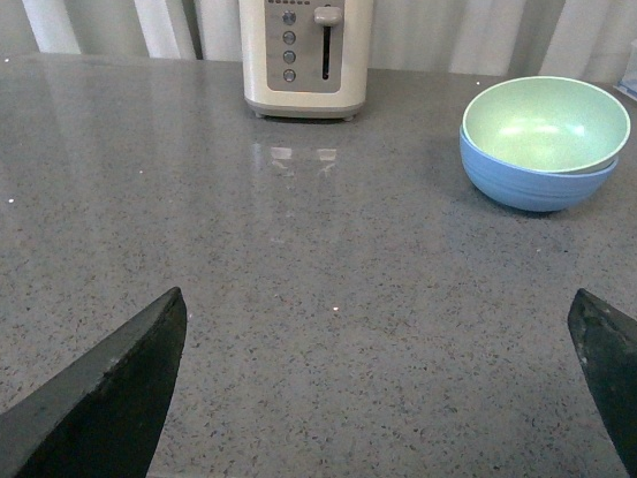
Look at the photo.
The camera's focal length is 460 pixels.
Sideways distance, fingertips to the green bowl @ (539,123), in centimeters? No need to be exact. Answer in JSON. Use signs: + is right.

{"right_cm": 20}

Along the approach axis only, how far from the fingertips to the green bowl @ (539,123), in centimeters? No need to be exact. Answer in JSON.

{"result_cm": 36}

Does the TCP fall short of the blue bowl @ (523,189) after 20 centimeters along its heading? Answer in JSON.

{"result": true}

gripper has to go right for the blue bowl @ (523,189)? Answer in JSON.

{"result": true}

